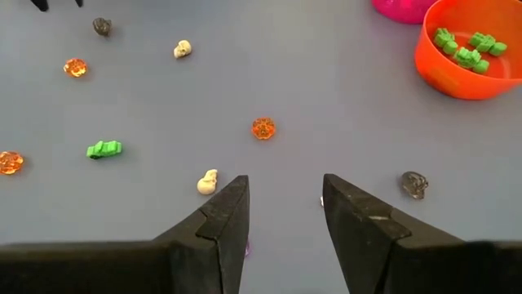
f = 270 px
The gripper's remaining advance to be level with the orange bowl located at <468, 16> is 229 mm.
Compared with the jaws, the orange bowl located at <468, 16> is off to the right.
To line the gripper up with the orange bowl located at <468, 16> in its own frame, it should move 222 mm right and 87 mm up.
